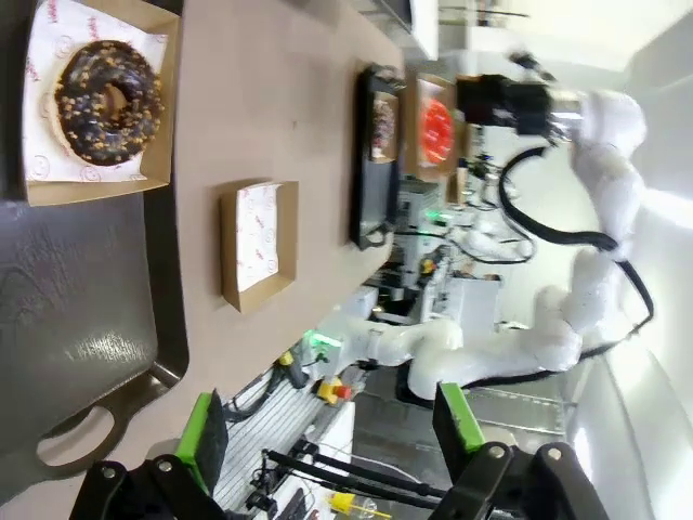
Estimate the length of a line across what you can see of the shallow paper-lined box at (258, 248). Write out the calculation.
Real size ≈ 15.5 cm
Opposite edges: (258, 307), (260, 183)
Apparent size = √((260 - 258)² + (307 - 183)²) = 124 px
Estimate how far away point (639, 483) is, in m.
1.829
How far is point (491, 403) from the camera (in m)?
4.071
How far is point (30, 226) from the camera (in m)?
0.214
